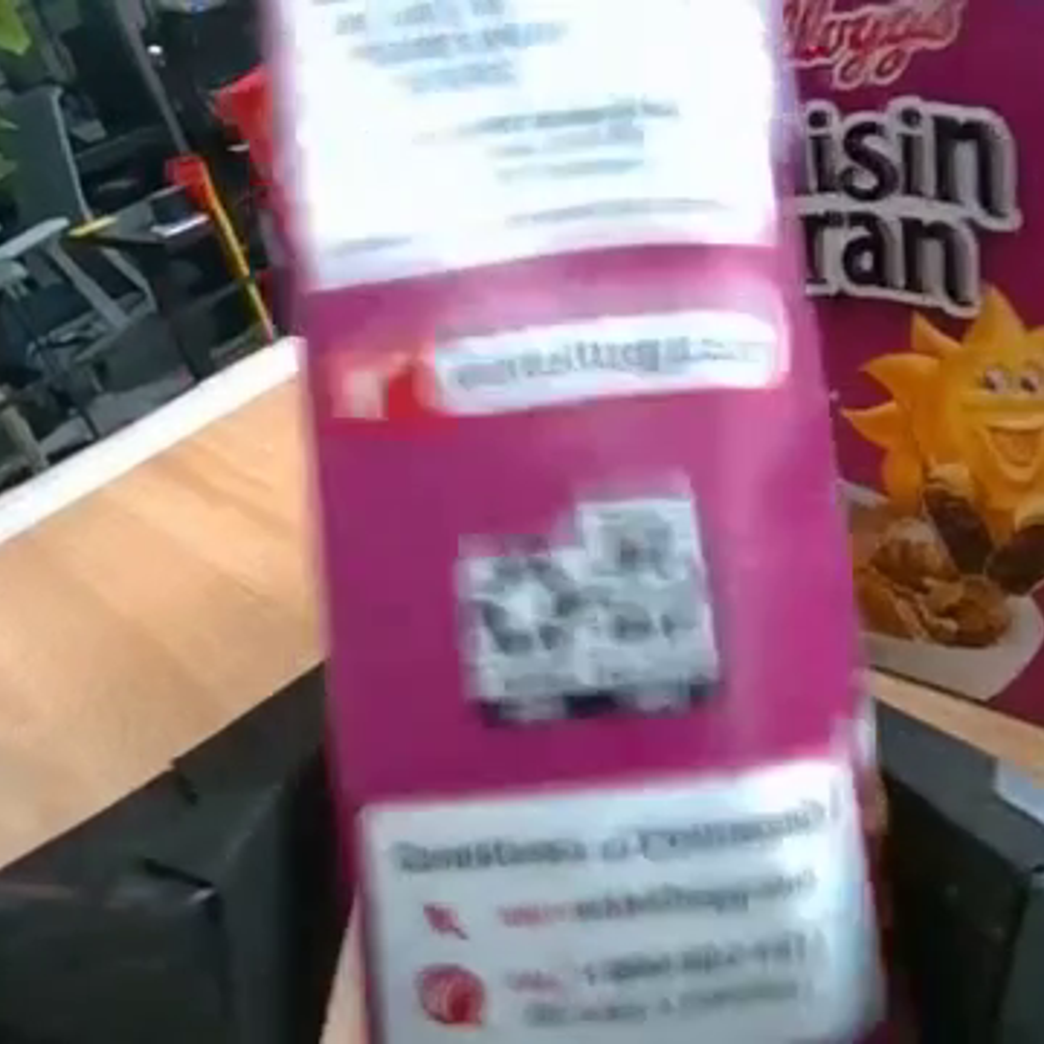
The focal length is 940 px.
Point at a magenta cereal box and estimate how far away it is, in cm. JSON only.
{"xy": [595, 709], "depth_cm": 6.3}
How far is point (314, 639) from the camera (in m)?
0.23
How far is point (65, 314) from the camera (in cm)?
339.3
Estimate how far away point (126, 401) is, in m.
3.44
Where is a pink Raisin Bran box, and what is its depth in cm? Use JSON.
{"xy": [1016, 120], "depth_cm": 10.7}
